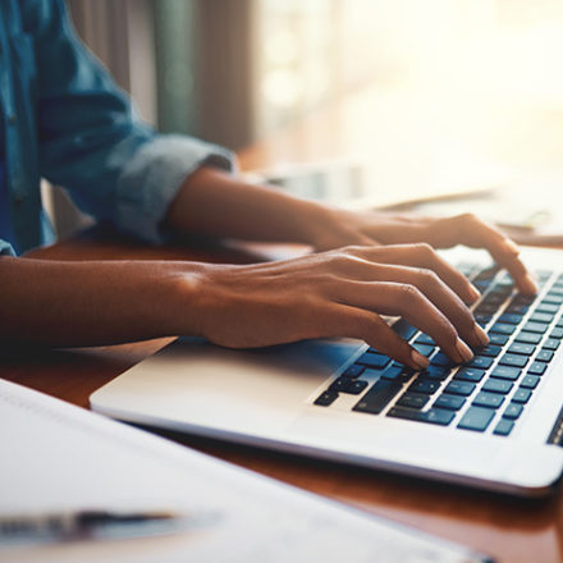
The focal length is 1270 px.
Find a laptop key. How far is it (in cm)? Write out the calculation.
Location: (424, 416)
Edge pixels: (388, 412), (453, 417)
Size in pixels = sqrt((453 - 388)^2 + (417 - 412)^2) = 65 px
Physical size ≈ 3.5 cm
Distance = focal length * physical size / size in pixels = 1270 * 3.5 / 65 = 68.4 cm
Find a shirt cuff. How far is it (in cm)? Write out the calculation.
Location: (161, 181)
Edge pixels: (117, 225), (201, 141)
Size in pixels = sqrt((201 - 117)^2 + (225 - 141)^2) = 119 px
Physical size ≈ 10.1 cm
Distance = focal length * physical size / size in pixels = 1270 * 10.1 / 119 = 107.8 cm
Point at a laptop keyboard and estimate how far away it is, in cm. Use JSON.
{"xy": [489, 367], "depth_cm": 74.3}
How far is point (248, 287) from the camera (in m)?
0.781
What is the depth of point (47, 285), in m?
0.794
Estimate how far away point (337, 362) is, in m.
0.754
